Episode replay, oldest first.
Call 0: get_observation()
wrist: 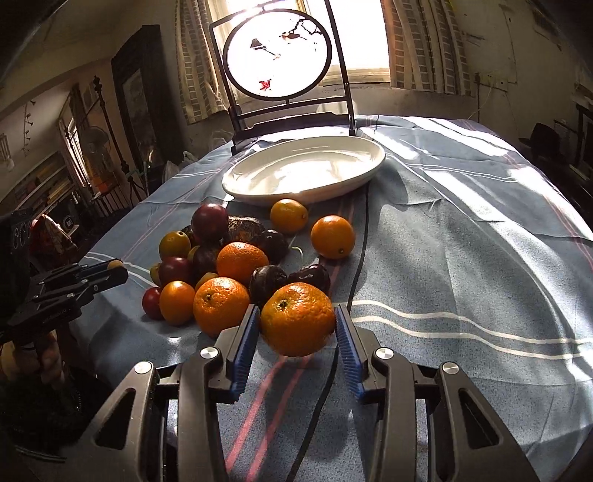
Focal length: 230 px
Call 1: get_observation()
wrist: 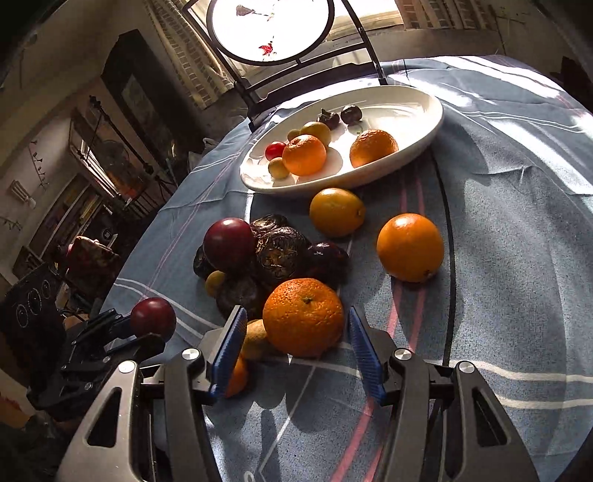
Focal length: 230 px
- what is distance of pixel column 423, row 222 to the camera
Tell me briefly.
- It's roughly 105 mm from the lens.
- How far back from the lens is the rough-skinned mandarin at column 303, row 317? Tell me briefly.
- Looks like 106 mm.
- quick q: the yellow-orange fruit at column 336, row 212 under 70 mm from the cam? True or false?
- False.
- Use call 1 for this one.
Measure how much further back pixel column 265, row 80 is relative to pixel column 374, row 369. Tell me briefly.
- My estimate is 389 mm.
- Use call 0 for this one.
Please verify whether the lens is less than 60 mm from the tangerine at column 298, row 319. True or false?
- False.
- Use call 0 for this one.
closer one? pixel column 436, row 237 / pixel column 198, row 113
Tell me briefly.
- Pixel column 436, row 237, I think.
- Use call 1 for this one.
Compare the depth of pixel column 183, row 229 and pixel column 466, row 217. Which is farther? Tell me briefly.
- I'd go with pixel column 183, row 229.
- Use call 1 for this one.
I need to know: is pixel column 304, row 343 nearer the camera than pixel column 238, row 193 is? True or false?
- True.
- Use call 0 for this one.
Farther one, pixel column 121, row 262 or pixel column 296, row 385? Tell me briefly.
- That's pixel column 121, row 262.
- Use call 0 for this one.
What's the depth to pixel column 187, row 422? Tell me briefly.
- Approximately 43 mm.
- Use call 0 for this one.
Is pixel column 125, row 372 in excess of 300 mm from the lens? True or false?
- False.
